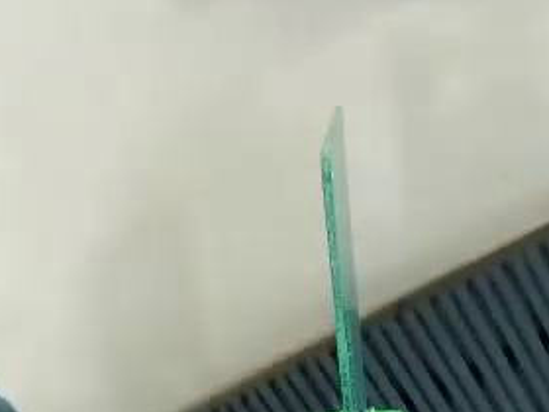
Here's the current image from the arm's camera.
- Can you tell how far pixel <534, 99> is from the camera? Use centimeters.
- About 26.1 cm
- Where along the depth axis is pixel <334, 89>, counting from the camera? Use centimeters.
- About 27.9 cm
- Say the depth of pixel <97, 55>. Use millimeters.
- About 299 mm
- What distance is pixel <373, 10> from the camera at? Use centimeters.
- About 26.8 cm
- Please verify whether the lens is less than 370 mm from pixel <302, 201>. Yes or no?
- Yes
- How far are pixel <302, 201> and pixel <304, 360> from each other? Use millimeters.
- About 66 mm
